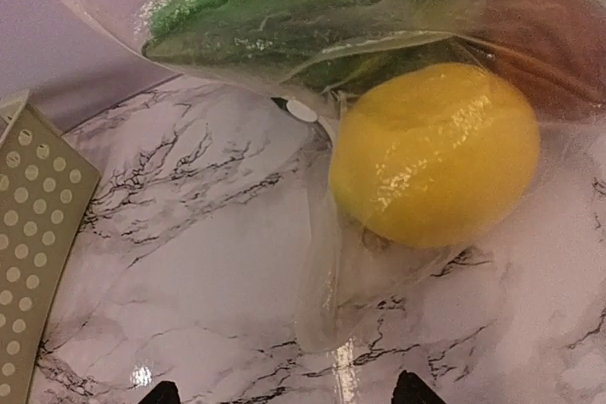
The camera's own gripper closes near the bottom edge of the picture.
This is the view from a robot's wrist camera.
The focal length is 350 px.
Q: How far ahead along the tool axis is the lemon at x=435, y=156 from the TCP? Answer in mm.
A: 31
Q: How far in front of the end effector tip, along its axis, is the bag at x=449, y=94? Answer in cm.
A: 4
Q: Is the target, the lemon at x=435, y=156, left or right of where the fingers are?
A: right
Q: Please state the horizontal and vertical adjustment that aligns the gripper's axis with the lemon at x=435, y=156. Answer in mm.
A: right: 45 and up: 65
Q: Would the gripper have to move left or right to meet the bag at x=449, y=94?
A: right
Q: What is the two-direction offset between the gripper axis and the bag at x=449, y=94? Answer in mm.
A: right: 51 and up: 83
